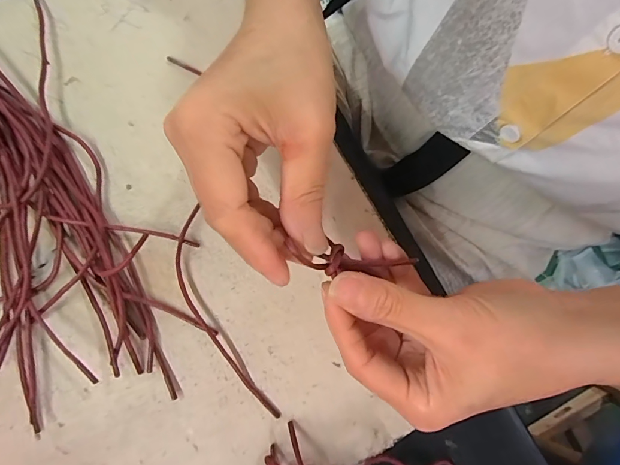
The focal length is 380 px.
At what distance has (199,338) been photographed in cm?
23.5

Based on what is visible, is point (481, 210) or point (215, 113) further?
point (481, 210)

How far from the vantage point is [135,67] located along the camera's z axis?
269 millimetres

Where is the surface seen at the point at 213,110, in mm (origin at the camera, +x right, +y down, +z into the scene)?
(-36, -46, 143)

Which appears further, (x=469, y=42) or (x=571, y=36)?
(x=469, y=42)

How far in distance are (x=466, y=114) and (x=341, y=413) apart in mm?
205

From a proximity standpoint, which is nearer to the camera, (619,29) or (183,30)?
(619,29)

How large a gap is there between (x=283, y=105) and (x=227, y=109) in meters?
0.024

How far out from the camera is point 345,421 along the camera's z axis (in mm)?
229

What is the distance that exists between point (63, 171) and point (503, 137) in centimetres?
28.3

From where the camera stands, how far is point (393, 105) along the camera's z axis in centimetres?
34.0

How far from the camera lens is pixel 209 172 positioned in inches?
5.72

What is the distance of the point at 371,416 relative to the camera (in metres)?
0.231

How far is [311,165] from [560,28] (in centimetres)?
14.9

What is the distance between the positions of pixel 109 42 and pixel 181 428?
0.264 metres

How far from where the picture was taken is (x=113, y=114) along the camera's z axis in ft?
0.851

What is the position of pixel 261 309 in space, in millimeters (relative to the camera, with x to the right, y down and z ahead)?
(-30, 48, 239)

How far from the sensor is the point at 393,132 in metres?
0.355

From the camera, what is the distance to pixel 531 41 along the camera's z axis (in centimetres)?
20.2

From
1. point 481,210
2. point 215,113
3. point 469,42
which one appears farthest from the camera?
point 481,210

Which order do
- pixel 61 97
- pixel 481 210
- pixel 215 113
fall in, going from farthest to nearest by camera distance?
1. pixel 481 210
2. pixel 61 97
3. pixel 215 113

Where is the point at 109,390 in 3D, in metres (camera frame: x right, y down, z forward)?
(-0.119, 0.095, 0.227)
